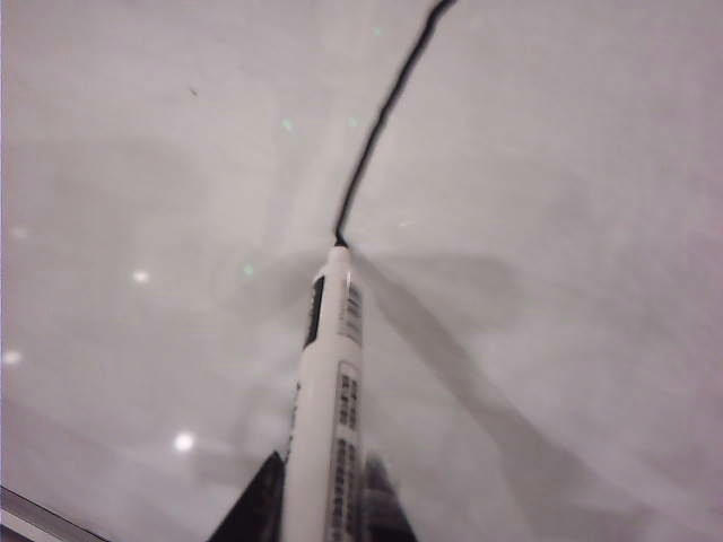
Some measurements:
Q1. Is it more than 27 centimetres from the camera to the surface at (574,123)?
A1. No.

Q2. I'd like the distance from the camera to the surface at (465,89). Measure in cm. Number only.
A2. 13.9

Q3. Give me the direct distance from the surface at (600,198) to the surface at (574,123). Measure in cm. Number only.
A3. 2.1

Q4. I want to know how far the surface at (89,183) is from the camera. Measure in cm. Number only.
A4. 19.1

